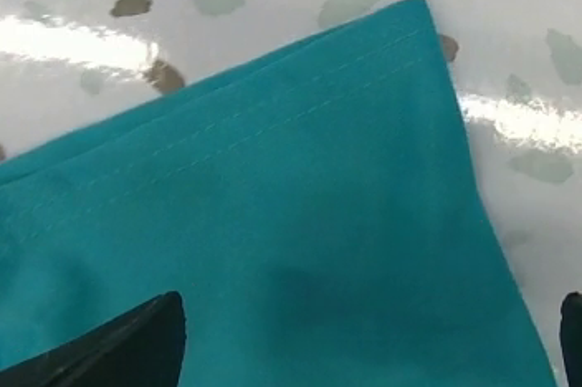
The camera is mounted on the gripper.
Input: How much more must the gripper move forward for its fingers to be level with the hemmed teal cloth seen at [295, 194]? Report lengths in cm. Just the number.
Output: 3.8
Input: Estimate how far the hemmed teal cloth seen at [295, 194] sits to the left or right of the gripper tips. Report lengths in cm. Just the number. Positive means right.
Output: -2.1
